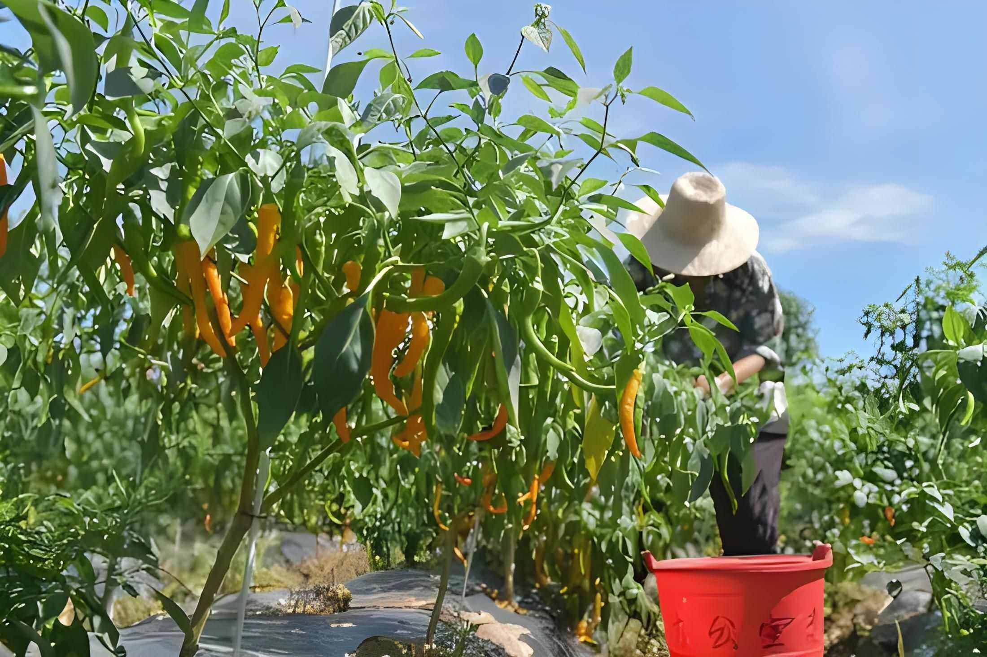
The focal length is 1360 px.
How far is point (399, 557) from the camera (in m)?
4.80
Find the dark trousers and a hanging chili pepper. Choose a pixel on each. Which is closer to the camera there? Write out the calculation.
Dark trousers: pixel (751, 504), depth ≈ 376.1 cm
Hanging chili pepper: pixel (259, 266), depth ≈ 189.8 cm
Comparison: 189.8 < 376.1
Closer to the camera: hanging chili pepper
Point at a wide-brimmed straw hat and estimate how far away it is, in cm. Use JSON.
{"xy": [695, 228], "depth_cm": 383.8}
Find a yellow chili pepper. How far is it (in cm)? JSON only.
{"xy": [630, 413], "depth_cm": 197.7}
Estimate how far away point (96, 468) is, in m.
4.53
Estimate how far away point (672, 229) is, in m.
3.86
